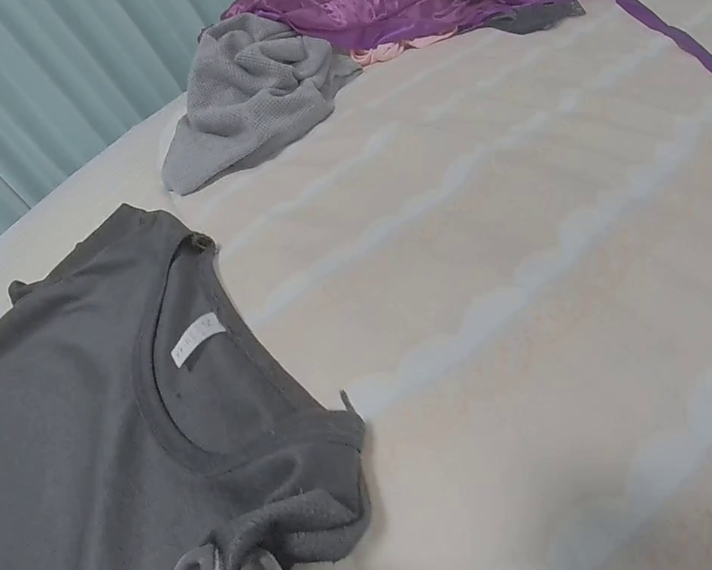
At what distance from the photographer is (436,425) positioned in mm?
125

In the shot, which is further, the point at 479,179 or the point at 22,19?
the point at 22,19

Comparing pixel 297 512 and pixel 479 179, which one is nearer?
pixel 297 512

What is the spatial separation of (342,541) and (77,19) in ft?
5.467

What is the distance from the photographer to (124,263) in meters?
0.279

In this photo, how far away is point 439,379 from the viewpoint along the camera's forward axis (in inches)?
5.42

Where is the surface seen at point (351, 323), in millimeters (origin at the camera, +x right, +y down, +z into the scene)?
(-2, 16, 168)

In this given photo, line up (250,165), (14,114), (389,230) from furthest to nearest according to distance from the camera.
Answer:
(14,114)
(250,165)
(389,230)

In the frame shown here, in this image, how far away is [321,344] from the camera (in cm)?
16.4

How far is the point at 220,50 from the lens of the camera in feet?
1.074

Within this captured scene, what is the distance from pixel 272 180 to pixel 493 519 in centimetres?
26.3

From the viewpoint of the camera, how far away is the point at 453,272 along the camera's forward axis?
0.565 ft

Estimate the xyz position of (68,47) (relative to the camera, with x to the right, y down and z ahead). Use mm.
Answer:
(-931, -916, 1048)

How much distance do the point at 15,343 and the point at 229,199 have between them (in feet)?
0.801

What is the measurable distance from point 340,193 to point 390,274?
87 millimetres

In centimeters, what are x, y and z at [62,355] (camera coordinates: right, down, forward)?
(-20.6, 4.6, 22.1)

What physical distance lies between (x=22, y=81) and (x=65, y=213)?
0.980m

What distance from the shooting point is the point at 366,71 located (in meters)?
0.426

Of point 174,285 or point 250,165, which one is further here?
point 250,165

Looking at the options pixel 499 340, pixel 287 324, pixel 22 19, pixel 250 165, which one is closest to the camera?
pixel 499 340

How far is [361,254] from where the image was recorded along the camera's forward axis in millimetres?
199

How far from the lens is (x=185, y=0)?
1.192m

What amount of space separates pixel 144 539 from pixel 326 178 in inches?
9.31
